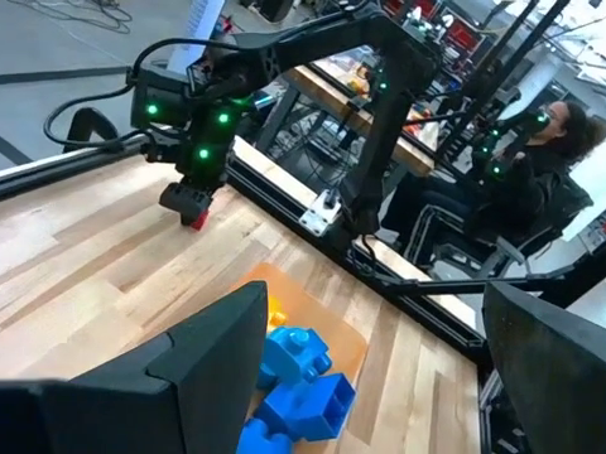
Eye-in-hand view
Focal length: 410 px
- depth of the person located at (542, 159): 186.9 cm.
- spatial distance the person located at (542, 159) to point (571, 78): 324.2 cm.
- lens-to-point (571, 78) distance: 422.7 cm.
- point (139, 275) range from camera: 53.8 cm.
